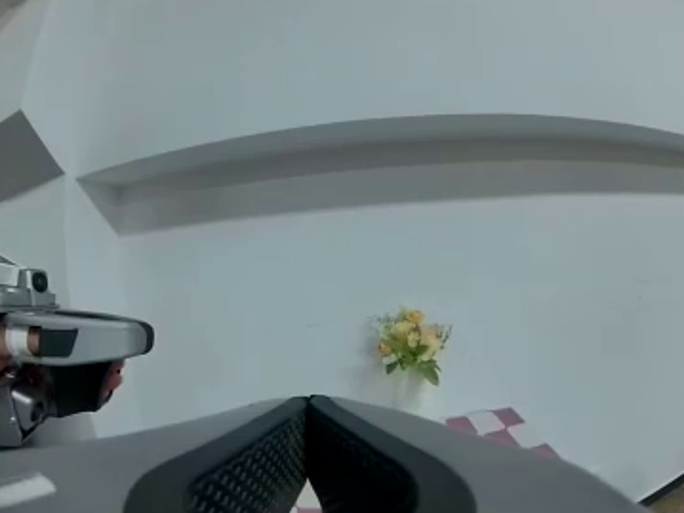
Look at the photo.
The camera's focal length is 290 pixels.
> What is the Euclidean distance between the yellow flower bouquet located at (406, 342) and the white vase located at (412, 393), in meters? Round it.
0.15 m
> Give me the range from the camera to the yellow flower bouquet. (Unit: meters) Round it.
0.55 m
